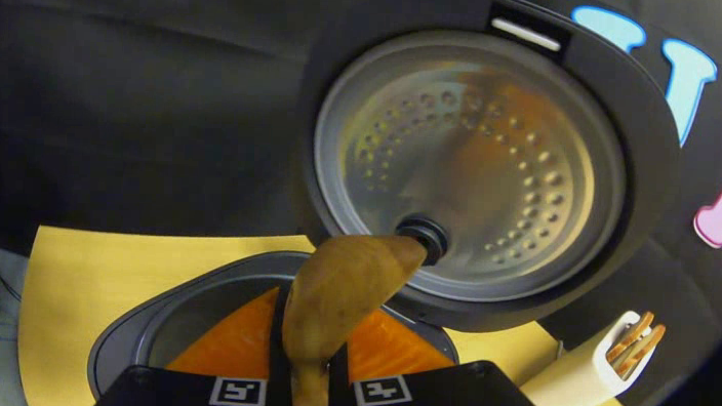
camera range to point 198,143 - 32 inches
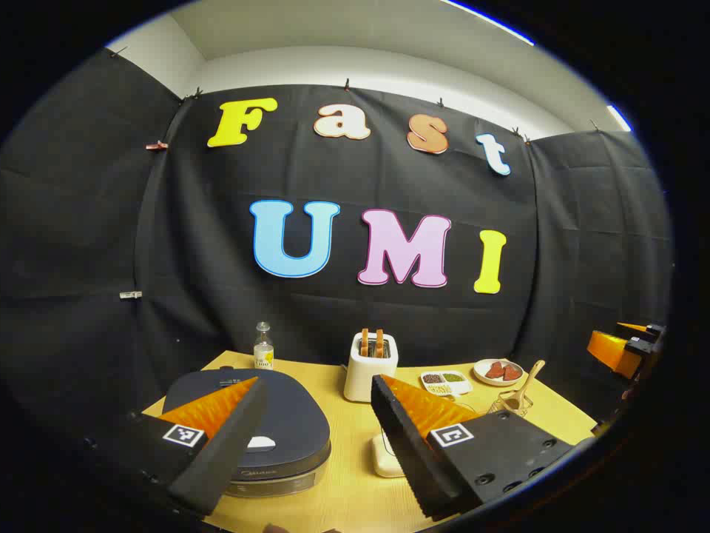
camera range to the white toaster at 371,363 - 21 inches
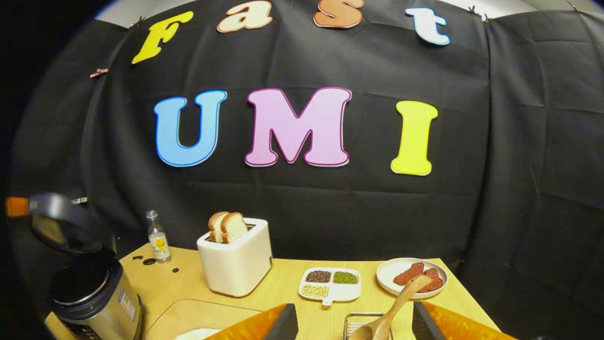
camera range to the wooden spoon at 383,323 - 11 inches
